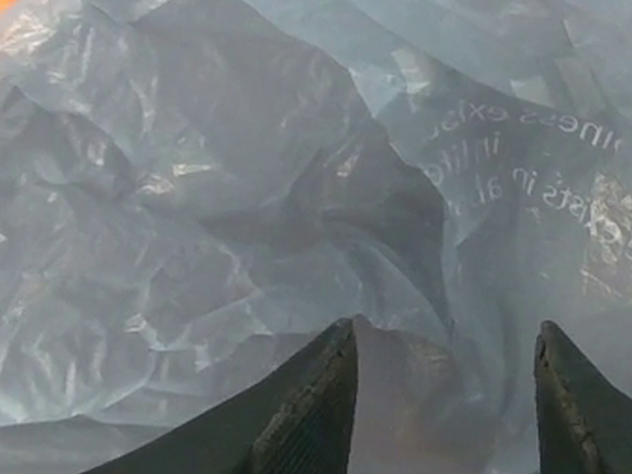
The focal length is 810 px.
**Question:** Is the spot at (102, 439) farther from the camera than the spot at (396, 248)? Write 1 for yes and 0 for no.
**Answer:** 0

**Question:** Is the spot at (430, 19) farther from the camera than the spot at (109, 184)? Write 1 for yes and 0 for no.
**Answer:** 0

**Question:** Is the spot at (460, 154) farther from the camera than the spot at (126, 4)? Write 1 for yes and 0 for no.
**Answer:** 1

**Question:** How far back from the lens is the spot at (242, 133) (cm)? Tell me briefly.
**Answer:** Depth: 25 cm.

